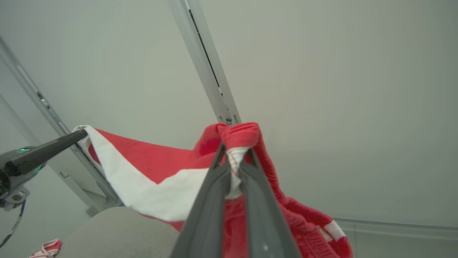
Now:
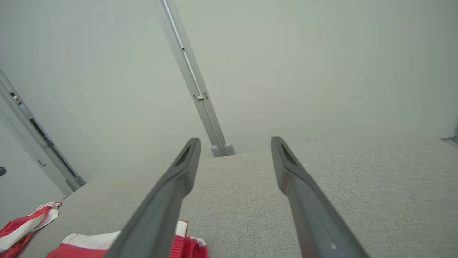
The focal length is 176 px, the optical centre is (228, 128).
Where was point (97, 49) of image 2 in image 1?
[107, 56]
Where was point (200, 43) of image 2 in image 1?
[230, 50]
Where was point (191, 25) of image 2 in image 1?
[216, 24]
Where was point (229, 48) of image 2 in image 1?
[275, 60]
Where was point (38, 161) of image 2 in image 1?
[60, 172]
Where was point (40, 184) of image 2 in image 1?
[62, 197]
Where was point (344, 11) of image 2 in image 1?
out of view
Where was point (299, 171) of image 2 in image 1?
on the gripper
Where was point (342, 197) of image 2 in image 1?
out of view
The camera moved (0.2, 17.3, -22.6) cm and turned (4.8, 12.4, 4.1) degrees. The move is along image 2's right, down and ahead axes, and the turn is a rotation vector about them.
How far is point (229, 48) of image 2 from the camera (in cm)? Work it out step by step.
Same point in image 1: (275, 60)
Lens distortion: small
With the camera's turn undone = (275, 60) rotated by (-4.8, -12.4, -4.1) degrees = (231, 77)
Disparity in y = 77 − 48 = 29 px
Pixels from centre = 77 − 128 = -51 px
Depth = (focal length × move down − pixels from centre × move ahead) / disparity = (176 × 17.3 − (-51) × (-22.6)) / 29 = (3044.8 − 1152.6) / 29 = 1892.2 / 29 = 65.2 cm
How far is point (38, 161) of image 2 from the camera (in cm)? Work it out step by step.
Same point in image 1: (60, 172)
Lens distortion: too large to triangulate
Estimated depth ≈ 82.6 cm
